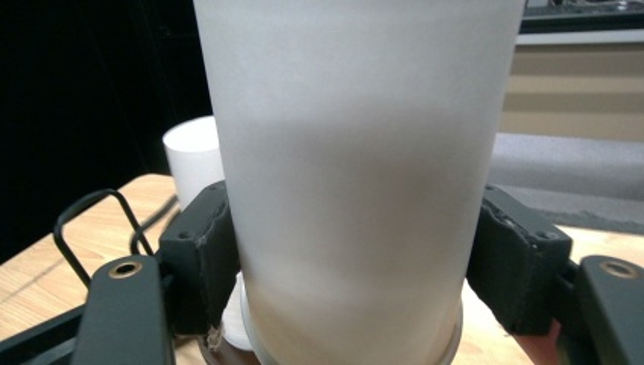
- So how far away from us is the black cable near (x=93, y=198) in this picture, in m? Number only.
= 0.296
